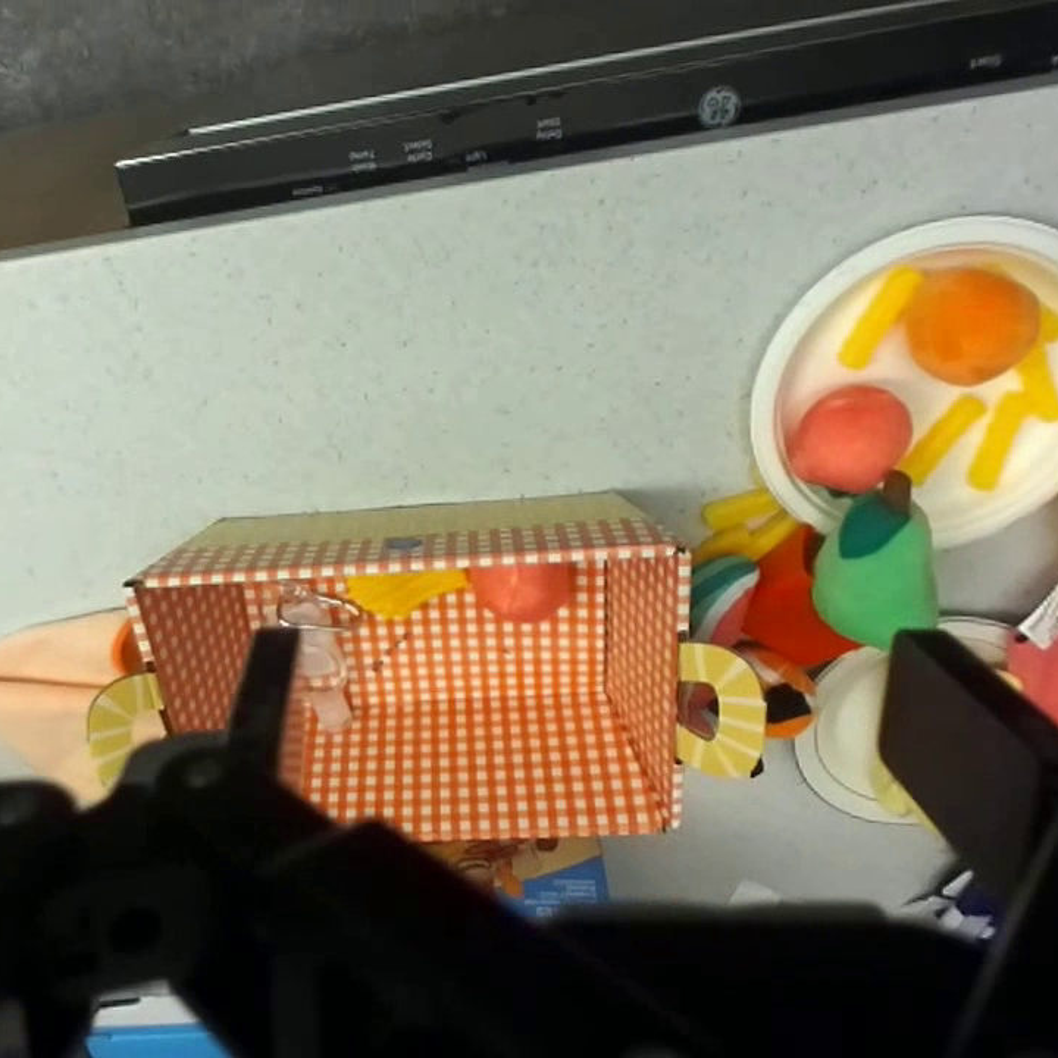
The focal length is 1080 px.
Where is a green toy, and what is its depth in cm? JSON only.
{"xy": [872, 579], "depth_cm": 52.0}
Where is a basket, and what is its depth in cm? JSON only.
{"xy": [512, 742], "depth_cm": 62.4}
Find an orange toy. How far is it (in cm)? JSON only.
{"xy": [969, 326], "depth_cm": 48.4}
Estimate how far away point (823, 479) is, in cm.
53.2
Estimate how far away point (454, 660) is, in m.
0.646
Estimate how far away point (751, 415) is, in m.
0.548
